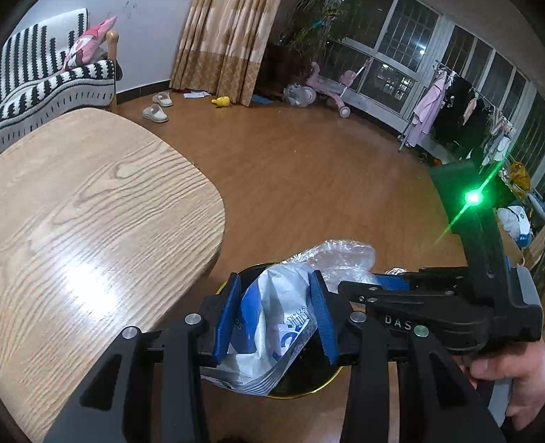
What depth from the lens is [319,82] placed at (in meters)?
2.207

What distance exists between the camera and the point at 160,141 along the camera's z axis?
0.249 m

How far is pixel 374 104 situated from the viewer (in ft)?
8.146

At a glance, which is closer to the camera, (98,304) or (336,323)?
(336,323)

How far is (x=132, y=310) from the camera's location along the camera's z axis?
4.51 inches

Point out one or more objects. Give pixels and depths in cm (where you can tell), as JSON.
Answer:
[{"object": "wooden table", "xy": [78, 224]}, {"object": "pink tricycle", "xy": [328, 90], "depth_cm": 222.4}]

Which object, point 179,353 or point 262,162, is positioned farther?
point 262,162

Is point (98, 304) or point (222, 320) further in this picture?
point (98, 304)

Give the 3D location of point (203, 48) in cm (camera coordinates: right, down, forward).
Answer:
(-61.7, -155.3, 140.0)

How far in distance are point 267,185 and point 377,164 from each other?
3.702 ft

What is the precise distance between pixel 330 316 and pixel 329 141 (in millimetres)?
1702

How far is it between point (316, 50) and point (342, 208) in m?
1.947

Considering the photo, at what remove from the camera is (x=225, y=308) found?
85mm

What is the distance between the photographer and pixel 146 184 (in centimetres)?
19.2

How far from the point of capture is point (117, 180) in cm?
18.5

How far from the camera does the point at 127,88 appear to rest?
1296 mm

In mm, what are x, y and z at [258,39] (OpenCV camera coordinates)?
(-113, -1446, 1264)

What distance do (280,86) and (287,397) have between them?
2454 millimetres
